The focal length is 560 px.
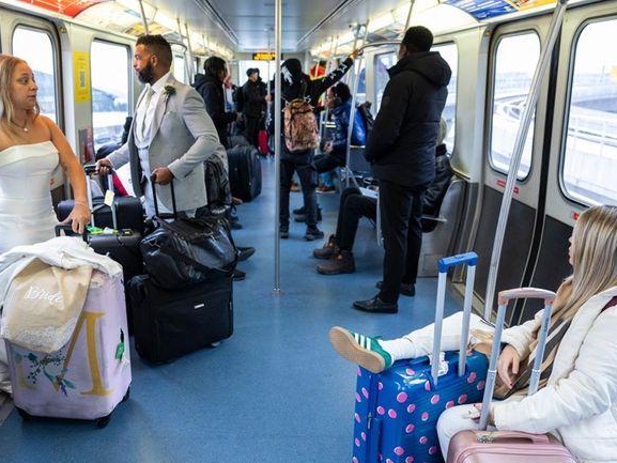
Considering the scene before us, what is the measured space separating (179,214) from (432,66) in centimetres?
204

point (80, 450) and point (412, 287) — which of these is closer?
point (80, 450)

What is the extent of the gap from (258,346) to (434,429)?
1968 mm

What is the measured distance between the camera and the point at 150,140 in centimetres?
376

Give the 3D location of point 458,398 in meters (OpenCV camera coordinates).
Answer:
(0.57, 0.64, 2.17)

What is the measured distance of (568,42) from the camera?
3.68 meters

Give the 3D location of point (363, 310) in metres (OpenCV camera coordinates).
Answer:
(0.44, 0.64, 4.58)

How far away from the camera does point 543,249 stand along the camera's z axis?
13.2 ft

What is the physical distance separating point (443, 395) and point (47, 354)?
190 cm

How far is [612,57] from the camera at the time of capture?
333 centimetres

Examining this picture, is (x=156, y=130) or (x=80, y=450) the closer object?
(x=80, y=450)

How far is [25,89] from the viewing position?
279 cm

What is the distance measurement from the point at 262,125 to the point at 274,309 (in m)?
8.41

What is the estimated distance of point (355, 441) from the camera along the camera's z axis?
228 centimetres

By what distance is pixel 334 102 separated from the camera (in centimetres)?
824

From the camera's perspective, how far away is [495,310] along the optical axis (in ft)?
14.7

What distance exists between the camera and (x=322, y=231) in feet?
22.6

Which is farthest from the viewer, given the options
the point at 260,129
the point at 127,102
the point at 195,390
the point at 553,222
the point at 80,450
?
the point at 260,129

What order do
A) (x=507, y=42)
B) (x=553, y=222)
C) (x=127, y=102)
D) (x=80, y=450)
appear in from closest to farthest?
(x=80, y=450) < (x=553, y=222) < (x=507, y=42) < (x=127, y=102)

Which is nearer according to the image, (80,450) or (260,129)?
(80,450)

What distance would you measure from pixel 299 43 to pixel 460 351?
11.3 meters

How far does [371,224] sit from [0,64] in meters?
4.29

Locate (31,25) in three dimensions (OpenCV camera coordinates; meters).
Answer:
(-2.15, -1.60, 4.25)
